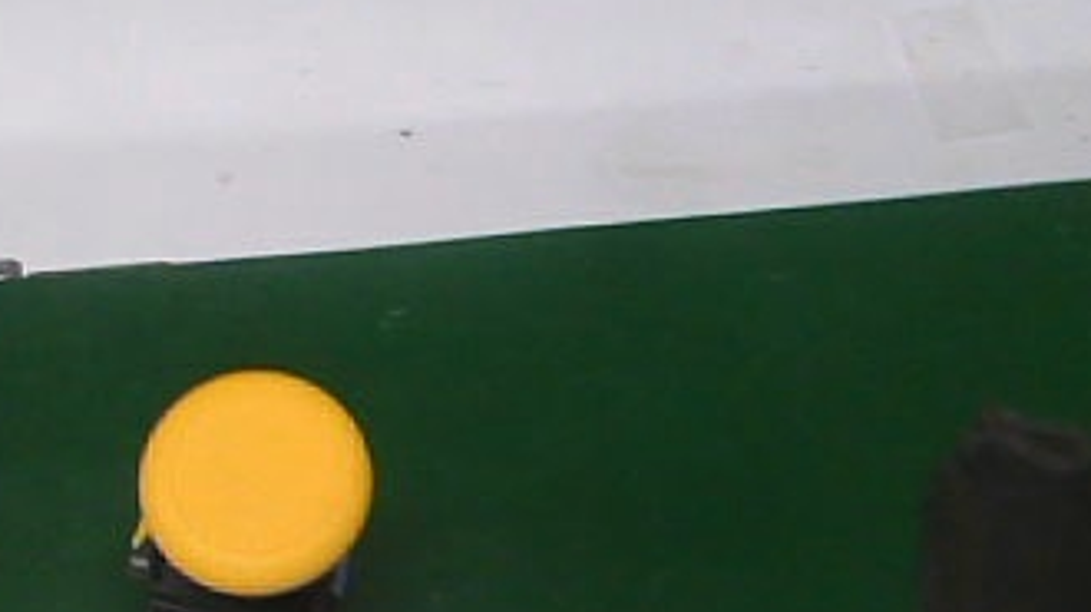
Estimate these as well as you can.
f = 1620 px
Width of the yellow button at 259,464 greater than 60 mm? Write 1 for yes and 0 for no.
0

